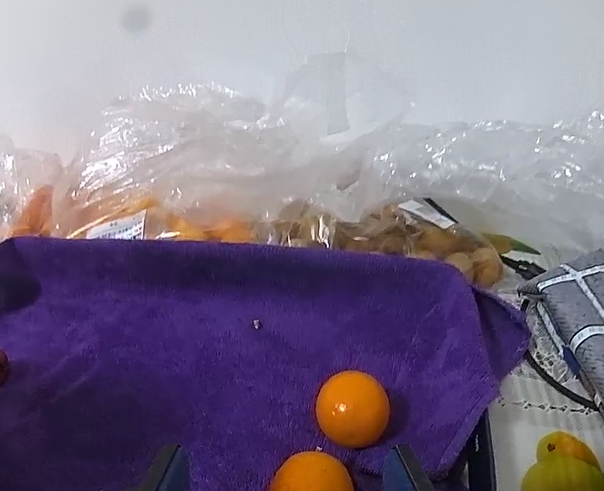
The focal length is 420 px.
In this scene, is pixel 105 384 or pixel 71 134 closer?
pixel 105 384

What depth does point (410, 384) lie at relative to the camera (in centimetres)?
18.9

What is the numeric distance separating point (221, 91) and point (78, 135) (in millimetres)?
176

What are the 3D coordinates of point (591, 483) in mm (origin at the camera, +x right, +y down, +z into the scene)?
(141, 102, 142)

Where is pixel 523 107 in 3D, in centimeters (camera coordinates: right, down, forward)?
(17.7, -12.2, 29.9)

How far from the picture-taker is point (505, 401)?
7.47 inches

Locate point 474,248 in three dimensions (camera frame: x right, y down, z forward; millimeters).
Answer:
(118, -2, 276)

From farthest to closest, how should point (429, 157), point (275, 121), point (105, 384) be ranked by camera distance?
point (275, 121) > point (429, 157) > point (105, 384)

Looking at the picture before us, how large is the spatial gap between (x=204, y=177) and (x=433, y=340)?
0.191 meters

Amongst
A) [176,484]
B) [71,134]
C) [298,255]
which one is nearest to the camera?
[176,484]

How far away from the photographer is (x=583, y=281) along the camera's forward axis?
0.698 ft

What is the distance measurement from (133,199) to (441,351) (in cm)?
23.9

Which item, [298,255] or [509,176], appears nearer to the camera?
[509,176]

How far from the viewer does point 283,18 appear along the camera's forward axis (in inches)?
11.93

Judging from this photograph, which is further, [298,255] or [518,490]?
[298,255]

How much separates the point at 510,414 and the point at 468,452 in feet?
0.185

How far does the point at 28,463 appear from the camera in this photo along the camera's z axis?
151 millimetres

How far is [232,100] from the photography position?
0.294 metres

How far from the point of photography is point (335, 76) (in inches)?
9.72

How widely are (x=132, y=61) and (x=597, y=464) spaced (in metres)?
0.440

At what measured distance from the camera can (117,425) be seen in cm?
17.5

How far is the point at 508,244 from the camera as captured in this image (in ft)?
1.031

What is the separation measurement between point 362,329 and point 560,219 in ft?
0.511
